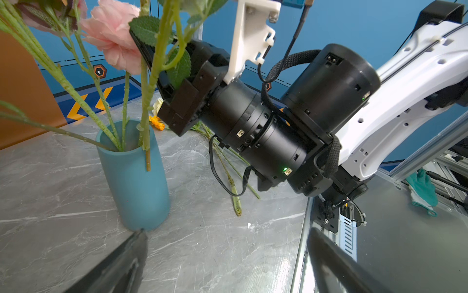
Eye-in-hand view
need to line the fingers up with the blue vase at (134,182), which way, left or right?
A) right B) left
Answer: B
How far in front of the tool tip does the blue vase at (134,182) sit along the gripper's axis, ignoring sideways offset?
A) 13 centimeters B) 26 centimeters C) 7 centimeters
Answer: A
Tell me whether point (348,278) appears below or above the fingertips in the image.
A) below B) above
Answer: A
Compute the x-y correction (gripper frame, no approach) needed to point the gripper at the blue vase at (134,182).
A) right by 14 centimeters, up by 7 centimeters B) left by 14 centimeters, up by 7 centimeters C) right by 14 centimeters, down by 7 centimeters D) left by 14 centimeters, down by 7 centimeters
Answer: D
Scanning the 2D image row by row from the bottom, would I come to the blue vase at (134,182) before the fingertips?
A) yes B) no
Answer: B
